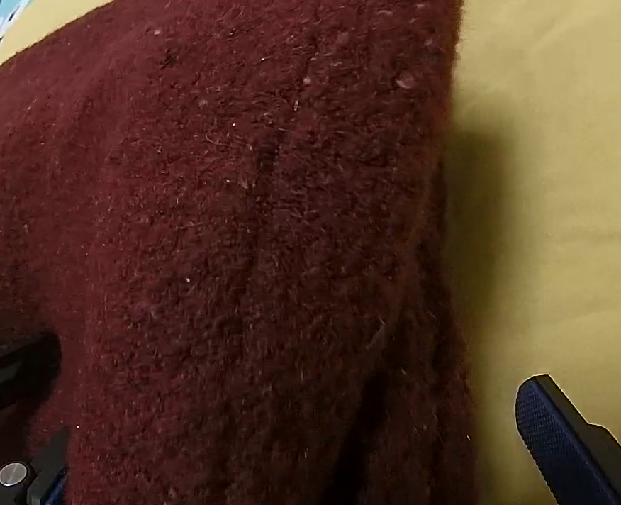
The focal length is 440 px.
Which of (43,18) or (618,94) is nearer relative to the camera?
(618,94)

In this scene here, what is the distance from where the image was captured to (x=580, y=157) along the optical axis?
0.369ft

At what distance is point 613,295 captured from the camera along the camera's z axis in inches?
3.98

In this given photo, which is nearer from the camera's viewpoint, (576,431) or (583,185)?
(576,431)

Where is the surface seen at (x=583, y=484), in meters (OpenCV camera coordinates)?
(0.052, 0.045, 0.063)

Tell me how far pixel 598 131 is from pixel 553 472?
0.329ft

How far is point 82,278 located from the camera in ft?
0.402

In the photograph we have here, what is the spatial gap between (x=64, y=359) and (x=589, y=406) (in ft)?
0.541

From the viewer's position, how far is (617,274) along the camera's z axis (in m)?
0.102

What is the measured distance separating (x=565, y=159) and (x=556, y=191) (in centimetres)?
1.1

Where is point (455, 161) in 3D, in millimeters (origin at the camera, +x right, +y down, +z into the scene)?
(45, -29, 129)

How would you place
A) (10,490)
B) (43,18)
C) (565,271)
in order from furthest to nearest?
(43,18)
(565,271)
(10,490)

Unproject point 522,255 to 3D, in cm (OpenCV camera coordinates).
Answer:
(6.1, 0.1, 11.5)

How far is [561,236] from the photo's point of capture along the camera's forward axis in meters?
0.111

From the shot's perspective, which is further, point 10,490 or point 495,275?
point 495,275

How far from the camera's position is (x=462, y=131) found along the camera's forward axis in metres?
0.130

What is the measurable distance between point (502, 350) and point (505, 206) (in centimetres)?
4.2

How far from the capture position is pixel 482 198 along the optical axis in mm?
123

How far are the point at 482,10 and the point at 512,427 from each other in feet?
0.469

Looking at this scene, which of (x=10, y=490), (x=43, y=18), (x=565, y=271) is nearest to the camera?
(x=10, y=490)

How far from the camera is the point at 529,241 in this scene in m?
0.115

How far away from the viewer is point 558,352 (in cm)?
10.5

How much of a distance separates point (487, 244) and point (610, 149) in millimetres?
51
